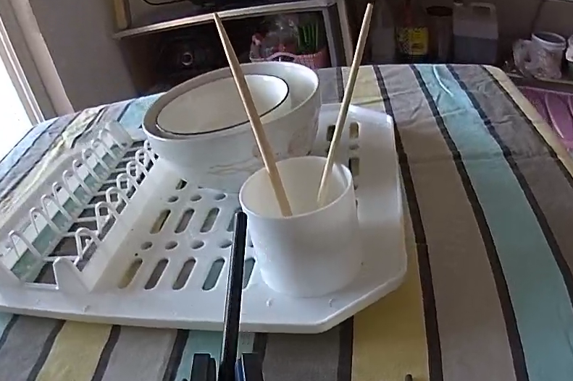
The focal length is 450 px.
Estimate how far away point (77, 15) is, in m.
1.167
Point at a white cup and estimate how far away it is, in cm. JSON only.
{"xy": [309, 251], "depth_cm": 24.1}
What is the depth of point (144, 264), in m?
0.335
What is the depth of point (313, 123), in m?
0.335
